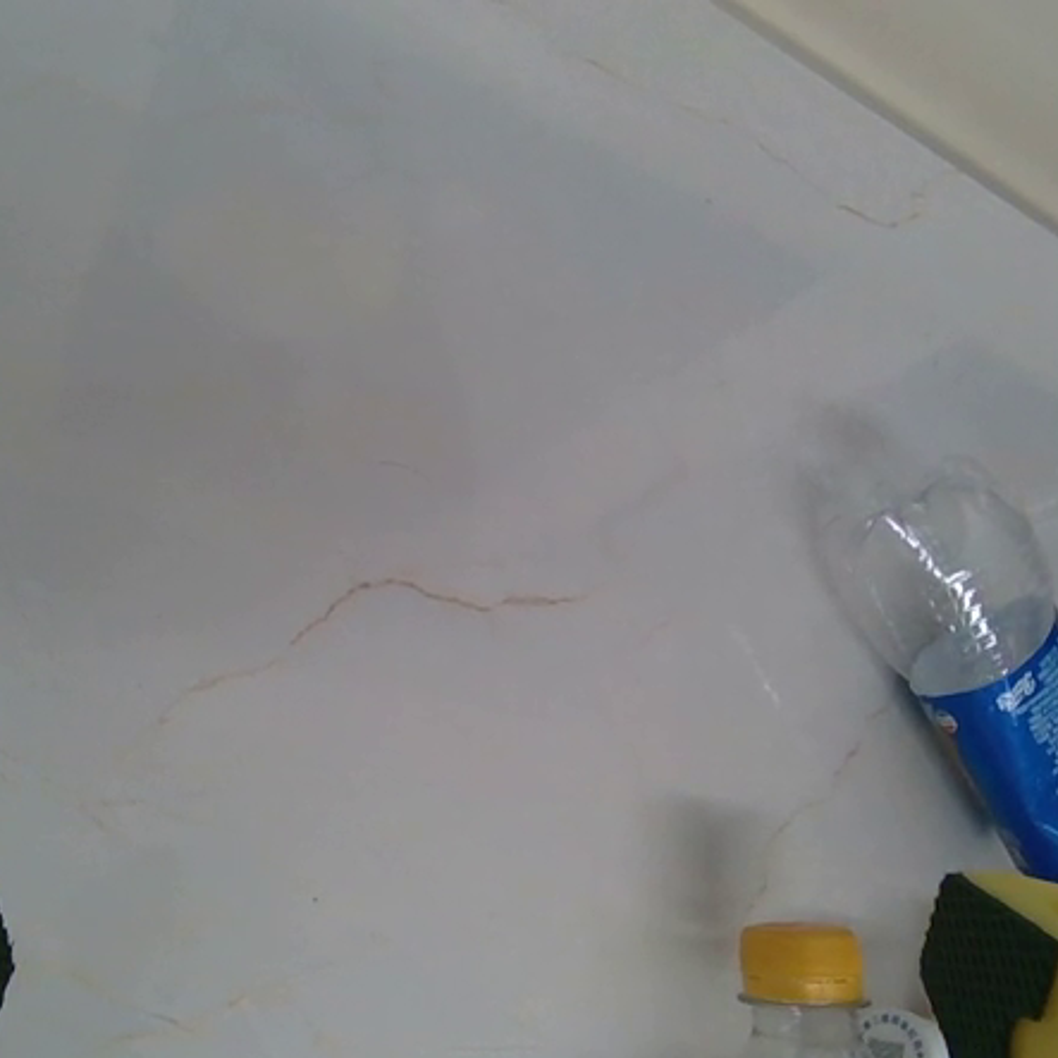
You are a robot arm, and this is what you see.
If y increases upward from the bottom of the image, is the y of the white cap located at (906, 1044) minus the y of the blue-labelled bottle located at (937, 567) negative or positive?
negative
Relative to the yellow cap located at (789, 961), is the camera's pointing error a rightward one?
no
